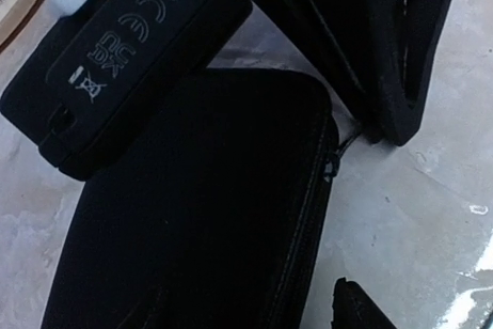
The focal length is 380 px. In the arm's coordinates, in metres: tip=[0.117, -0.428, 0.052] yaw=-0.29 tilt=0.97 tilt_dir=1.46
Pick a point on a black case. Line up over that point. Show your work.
Black case: at (187, 267)
Spot straight below the gripper: (268, 299)
Offset right in the picture ≈ -0.028 m
Offset up in the picture ≈ 0.011 m
Picture right, in the arm's axes = (cos(yaw), sin(yaw)) = (cos(-0.29), sin(-0.29)) = (0.958, -0.286)
Picture up, in the arm's axes = (-sin(yaw), cos(yaw)) = (0.286, 0.958)
Move = offset right × picture right + offset up × picture up = -0.028 × (0.958, -0.286) + 0.011 × (0.286, 0.958) = (-0.024, 0.019) m
Goal = tip + move = (0.117, -0.428) + (-0.024, 0.019) = (0.093, -0.409) m
Length of the move = √((-0.024)² + 0.019²) = 0.031 m
Already lined up (within 0.02 m)? 0.031 ≥ 0.02, so no
